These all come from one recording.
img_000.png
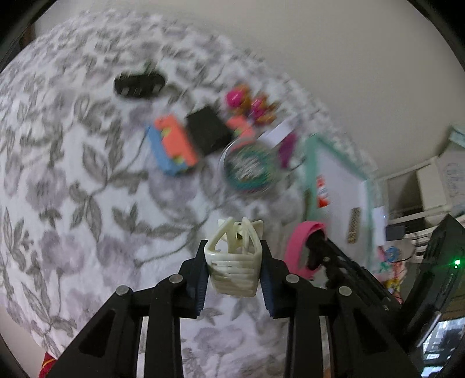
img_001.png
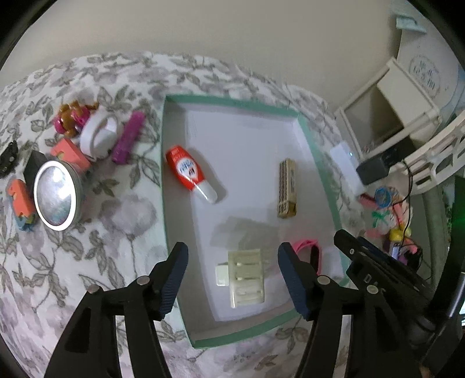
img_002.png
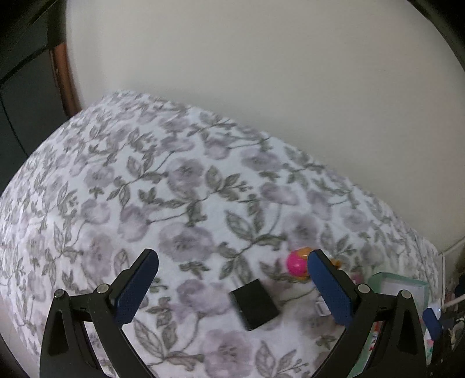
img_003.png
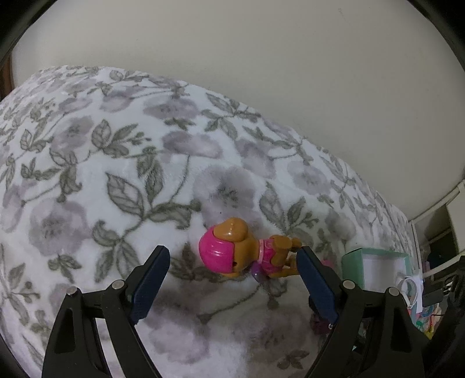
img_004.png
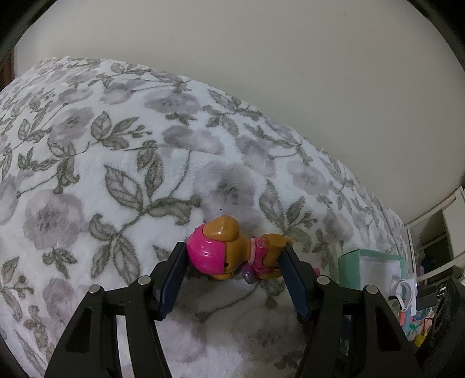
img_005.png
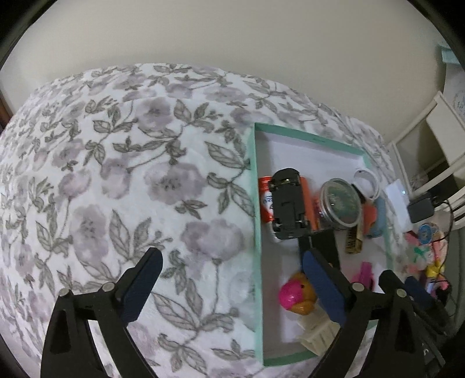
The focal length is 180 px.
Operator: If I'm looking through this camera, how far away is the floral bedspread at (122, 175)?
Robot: That's 19.7 centimeters.
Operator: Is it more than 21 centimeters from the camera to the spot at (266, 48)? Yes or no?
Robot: yes
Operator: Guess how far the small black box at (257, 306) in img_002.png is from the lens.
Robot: It's roughly 16.6 centimeters from the lens.
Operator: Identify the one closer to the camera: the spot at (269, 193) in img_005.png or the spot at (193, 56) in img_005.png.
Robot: The spot at (269, 193) in img_005.png, it seems.
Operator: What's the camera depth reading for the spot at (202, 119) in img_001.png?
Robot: Somewhere near 23.4 centimeters.
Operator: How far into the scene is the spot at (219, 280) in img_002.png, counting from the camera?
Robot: The camera is 20.3 centimeters from the spot at (219, 280) in img_002.png.
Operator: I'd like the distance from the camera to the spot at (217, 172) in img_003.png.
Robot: I'd say 16.8 centimeters.
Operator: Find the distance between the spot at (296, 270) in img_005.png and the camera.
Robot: Maybe 18.7 centimeters.
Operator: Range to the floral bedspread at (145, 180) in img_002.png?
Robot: Maybe 26.9 centimeters.
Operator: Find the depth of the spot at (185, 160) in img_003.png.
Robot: 16.2 centimeters or so.
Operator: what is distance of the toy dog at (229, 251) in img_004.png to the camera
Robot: Roughly 10.4 centimeters from the viewpoint.
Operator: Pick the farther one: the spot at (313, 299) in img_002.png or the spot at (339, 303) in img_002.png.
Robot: The more distant is the spot at (313, 299) in img_002.png.
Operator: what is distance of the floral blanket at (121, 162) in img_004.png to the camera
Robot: It's 13.8 centimeters away.
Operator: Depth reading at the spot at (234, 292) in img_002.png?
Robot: It's about 17.4 centimeters away.
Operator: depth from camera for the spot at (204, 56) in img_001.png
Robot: Roughly 29.9 centimeters from the viewpoint.
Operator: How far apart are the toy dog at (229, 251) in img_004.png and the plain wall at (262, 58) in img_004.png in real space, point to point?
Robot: Looks like 28.5 centimeters.
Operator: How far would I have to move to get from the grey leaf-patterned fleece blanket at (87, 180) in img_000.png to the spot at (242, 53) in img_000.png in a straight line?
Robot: Close to 40.3 centimeters.
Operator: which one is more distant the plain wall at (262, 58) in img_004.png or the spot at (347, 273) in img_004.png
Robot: The more distant is the plain wall at (262, 58) in img_004.png.
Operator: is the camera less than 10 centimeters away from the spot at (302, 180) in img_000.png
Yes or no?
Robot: no
